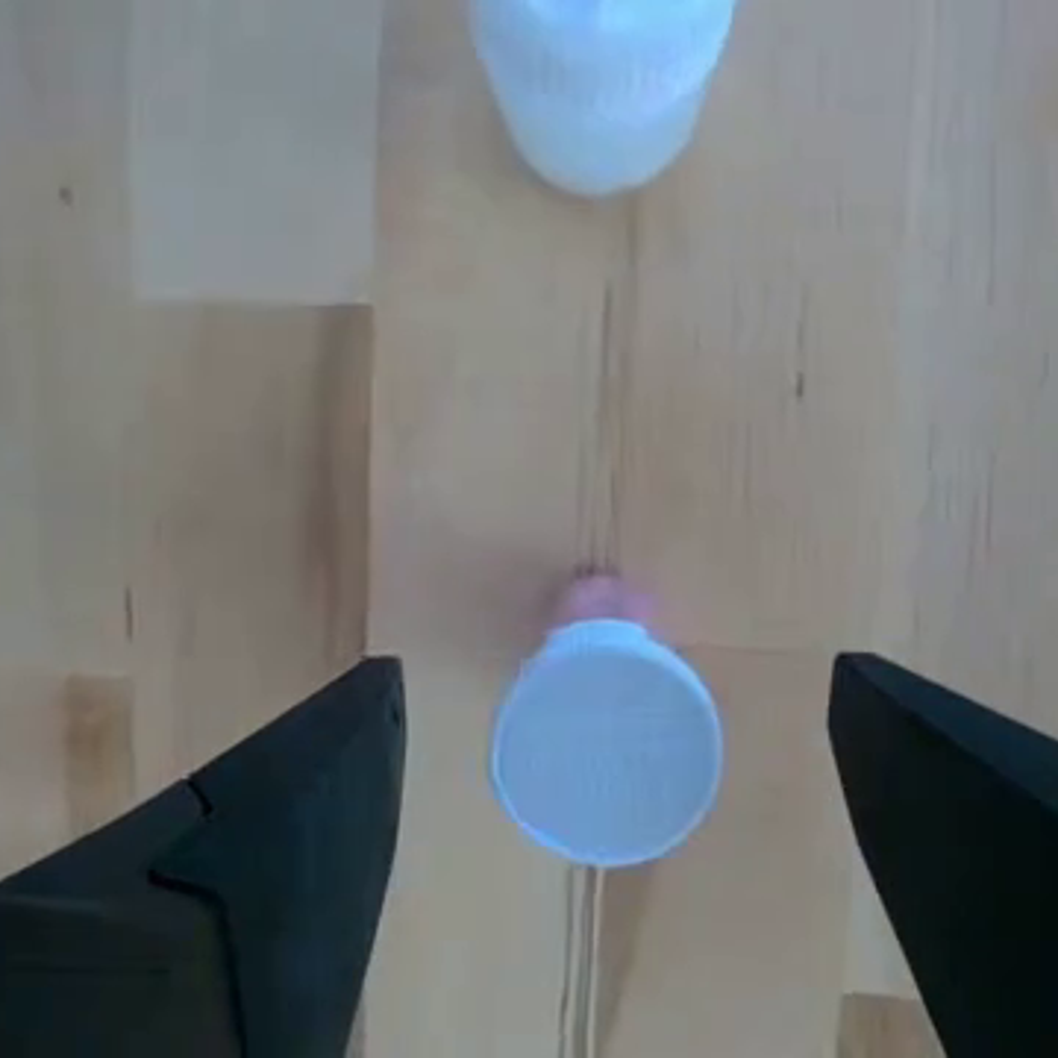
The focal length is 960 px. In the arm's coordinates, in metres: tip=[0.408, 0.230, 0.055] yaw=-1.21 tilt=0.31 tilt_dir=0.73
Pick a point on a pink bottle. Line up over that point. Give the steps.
Pink bottle: pixel (603, 753)
Where the gripper would land: (635, 694)
Offset right in the picture: about -0.003 m
Offset up in the picture: about -0.005 m
Picture right, in the arm's axes = (cos(yaw), sin(yaw)) = (cos(-1.21), sin(-1.21)) = (0.353, -0.936)
Picture up, in the arm's axes = (-sin(yaw), cos(yaw)) = (0.936, 0.353)
Move = offset right * picture right + offset up * picture up = -0.003 * (0.353, -0.936) + (-0.005) * (0.936, 0.353) = (-0.006, 0.001) m
Target = tip + move = (0.408, 0.230) + (-0.006, 0.001) = (0.402, 0.231) m
Distance to move = sqrt((-0.006)^2 + 0.001^2) = 0.006 m
Lined up before the move (within 0.02 m)? 0.006 < 0.02, so yes
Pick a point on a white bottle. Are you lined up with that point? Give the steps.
White bottle: pixel (598, 74)
Where the gripper would land: (635, 694)
Offset right in the picture: about -0.005 m
Offset up in the picture: about 0.069 m
Picture right, in the arm's axes = (cos(yaw), sin(yaw)) = (cos(-1.21), sin(-1.21)) = (0.353, -0.936)
Picture up, in the arm's axes = (-sin(yaw), cos(yaw)) = (0.936, 0.353)
Move = offset right * picture right + offset up * picture up = -0.005 * (0.353, -0.936) + 0.069 * (0.936, 0.353) = (0.063, 0.029) m
Target = tip + move = (0.408, 0.230) + (0.063, 0.029) = (0.471, 0.259) m
Distance to move = sqrt(0.063^2 + 0.029^2) = 0.069 m
Lined up (within 0.02 m)? 0.069 >= 0.02, so no
